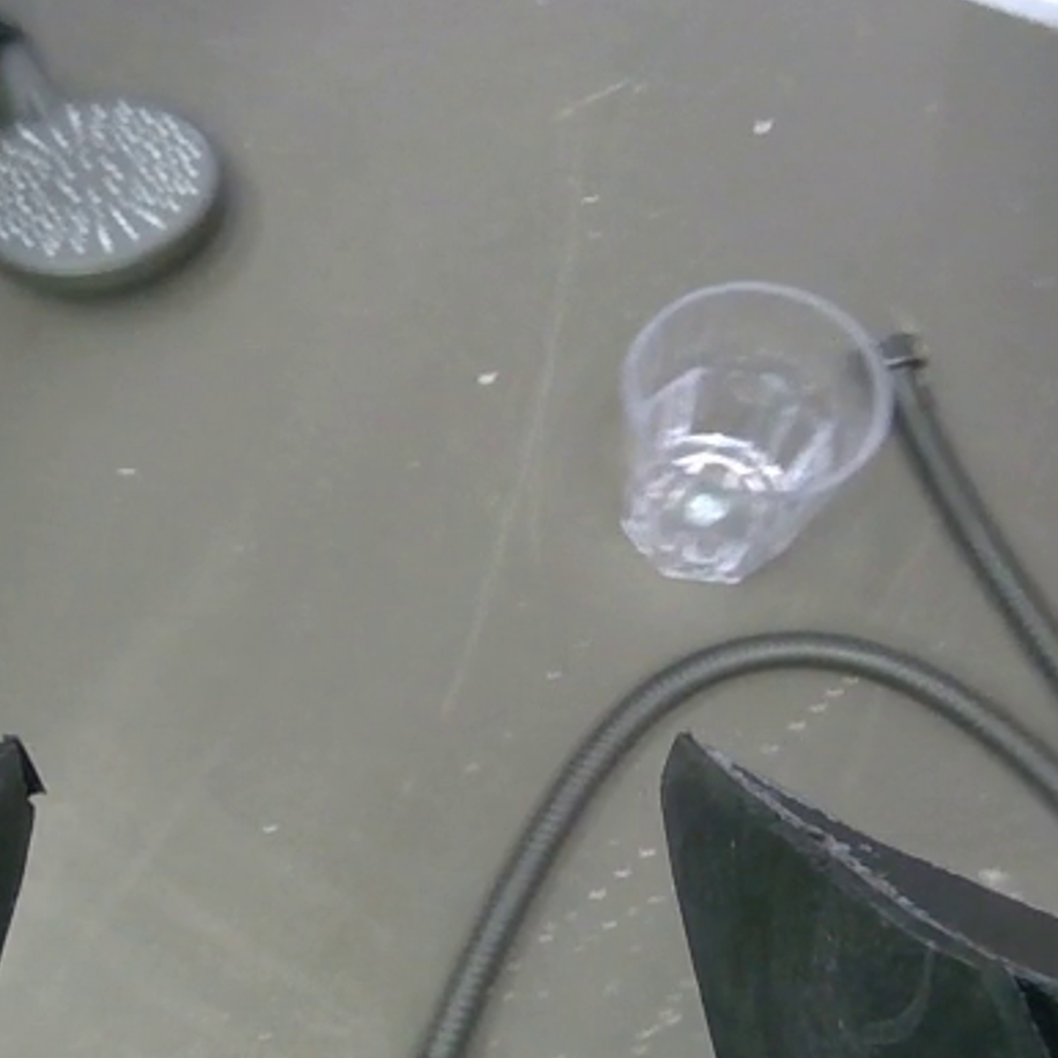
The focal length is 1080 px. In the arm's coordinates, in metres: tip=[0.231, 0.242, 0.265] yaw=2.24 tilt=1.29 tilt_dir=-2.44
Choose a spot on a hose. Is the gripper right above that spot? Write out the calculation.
Hose: at (724, 659)
Where the gripper would land: (431, 968)
Gap right in the image ≈ 0.113 m
Gap up in the image ≈ 0.109 m
Image right, in the arm's axes = (cos(yaw), sin(yaw)) = (cos(2.24), sin(2.24)) = (-0.620, 0.784)
Image up, in the arm's axes = (-sin(yaw), cos(yaw)) = (-0.784, -0.620)
Move = gap right * image right + gap up * image up = 0.113 * (-0.620, 0.784) + 0.109 * (-0.784, -0.620) = (-0.156, 0.021) m
Target = tip + move = (0.231, 0.242) + (-0.156, 0.021) = (0.075, 0.263) m
Length of the move = sqrt((-0.156)^2 + 0.021^2) = 0.157 m
Lined up (within 0.02 m)? 0.157 >= 0.02, so no
